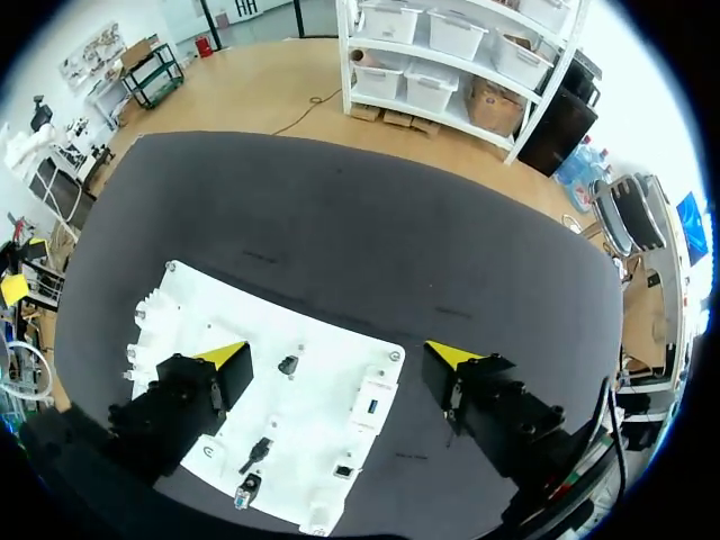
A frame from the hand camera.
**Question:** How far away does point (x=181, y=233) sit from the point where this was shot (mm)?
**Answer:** Approximately 266 mm.

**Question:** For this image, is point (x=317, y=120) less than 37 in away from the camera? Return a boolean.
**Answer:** False

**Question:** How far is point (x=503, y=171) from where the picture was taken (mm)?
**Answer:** That's 1106 mm.

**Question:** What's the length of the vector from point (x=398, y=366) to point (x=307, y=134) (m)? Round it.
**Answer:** Close to 1.36 m.

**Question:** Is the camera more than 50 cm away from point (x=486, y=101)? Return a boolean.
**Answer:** True

